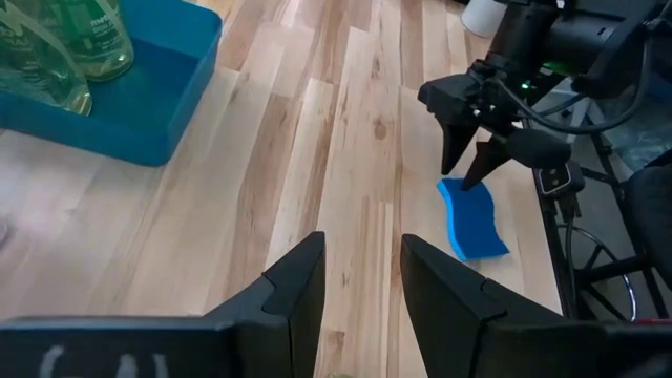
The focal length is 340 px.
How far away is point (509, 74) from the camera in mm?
344

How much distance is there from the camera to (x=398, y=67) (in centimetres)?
53.9

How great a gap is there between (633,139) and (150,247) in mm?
2597

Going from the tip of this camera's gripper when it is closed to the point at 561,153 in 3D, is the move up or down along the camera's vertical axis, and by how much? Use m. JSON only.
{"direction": "up", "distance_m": 0.057}

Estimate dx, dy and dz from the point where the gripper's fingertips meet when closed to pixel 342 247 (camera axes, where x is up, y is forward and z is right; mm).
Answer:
(-40, 257, -5)

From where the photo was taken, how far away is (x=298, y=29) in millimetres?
511

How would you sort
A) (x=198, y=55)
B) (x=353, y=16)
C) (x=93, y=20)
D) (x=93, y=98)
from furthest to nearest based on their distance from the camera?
1. (x=353, y=16)
2. (x=198, y=55)
3. (x=93, y=98)
4. (x=93, y=20)

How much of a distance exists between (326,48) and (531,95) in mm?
291

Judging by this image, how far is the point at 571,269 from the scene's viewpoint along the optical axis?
0.444 m

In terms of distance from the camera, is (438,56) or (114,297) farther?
(438,56)

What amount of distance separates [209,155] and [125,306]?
16.5 centimetres

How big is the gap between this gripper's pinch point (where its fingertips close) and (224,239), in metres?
0.256

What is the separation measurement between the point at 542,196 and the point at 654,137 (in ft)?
6.885

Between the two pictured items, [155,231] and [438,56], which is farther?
[438,56]

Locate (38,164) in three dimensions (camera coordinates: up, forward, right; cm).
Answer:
(2.6, 31.4, -28.0)

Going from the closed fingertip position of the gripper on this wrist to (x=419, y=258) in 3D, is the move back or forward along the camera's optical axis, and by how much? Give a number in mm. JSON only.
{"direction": "back", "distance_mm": 23}

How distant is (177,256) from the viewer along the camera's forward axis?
313 millimetres

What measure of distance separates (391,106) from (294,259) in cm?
44.1

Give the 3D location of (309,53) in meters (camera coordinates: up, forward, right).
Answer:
(0.203, 0.494, -0.042)

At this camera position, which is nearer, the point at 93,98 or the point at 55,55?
the point at 55,55

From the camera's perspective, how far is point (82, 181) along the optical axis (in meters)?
0.319

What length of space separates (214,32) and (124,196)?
0.691ft

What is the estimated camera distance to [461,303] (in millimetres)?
67

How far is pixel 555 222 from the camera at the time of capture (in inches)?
18.64

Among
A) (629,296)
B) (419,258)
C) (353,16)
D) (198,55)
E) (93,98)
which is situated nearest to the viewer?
(419,258)

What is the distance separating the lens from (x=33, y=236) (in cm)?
28.6

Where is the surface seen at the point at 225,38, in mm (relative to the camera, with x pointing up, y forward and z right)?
(209, 459, -153)
